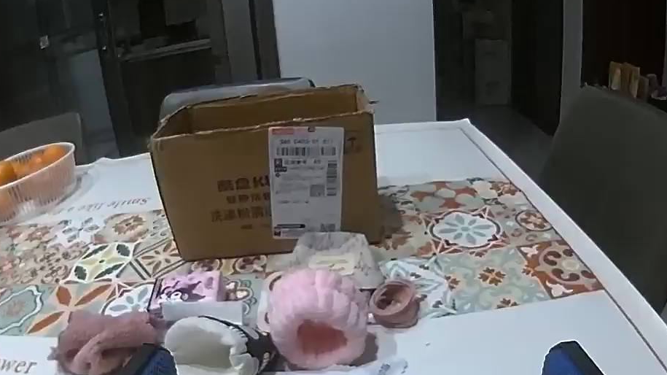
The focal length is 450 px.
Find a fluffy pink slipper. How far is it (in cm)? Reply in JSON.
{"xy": [316, 319], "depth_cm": 31.3}
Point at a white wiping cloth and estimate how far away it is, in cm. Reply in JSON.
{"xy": [207, 358], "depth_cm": 31.7}
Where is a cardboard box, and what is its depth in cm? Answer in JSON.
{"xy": [211, 151], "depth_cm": 43.1}
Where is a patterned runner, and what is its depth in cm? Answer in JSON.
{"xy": [474, 246], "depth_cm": 48.1}
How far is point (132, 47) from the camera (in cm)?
342.8
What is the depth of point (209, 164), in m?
0.44
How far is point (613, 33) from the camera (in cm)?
226.2
